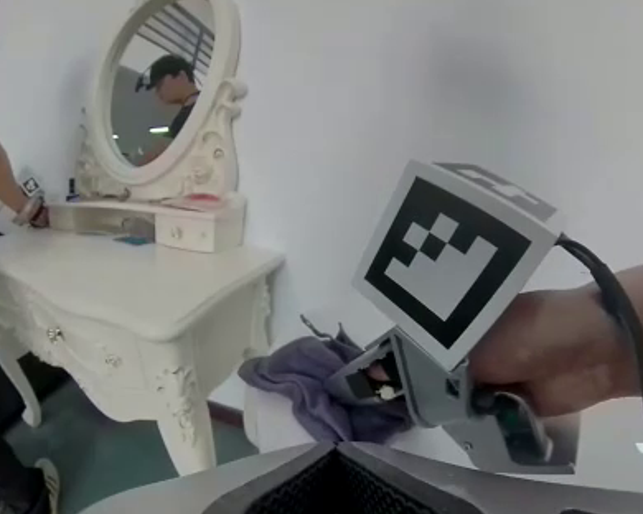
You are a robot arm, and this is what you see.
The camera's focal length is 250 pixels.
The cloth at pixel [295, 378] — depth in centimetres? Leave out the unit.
18.6
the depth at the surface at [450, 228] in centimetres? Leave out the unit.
10.6
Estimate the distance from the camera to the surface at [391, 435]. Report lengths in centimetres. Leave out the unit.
15.9
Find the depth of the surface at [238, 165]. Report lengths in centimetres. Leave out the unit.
64.4
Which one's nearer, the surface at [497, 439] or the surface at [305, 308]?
surface at [497, 439]
